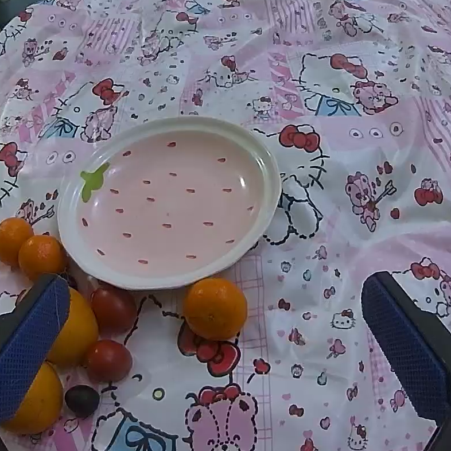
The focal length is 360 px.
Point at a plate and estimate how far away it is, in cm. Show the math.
Pixel: (174, 198)
Opposite edges: (63, 244), (275, 161)
Apparent size = sqrt((275 - 63)^2 + (244 - 161)^2) = 228 px
Physical size ≈ 19.5 cm
Depth = focal length * physical size / apparent size = 360 * 19.5 / 228 = 30.8 cm
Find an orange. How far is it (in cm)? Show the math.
Pixel: (213, 304)
Opposite edges: (183, 309), (247, 309)
Apparent size = 247 - 183 = 64 px
Physical size ≈ 4.2 cm
Depth = focal length * physical size / apparent size = 360 * 4.2 / 64 = 23.6 cm
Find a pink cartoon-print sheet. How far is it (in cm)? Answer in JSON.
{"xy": [442, 147], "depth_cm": 30.2}
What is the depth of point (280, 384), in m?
0.190
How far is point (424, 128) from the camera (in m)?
0.319
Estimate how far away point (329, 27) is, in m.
0.481
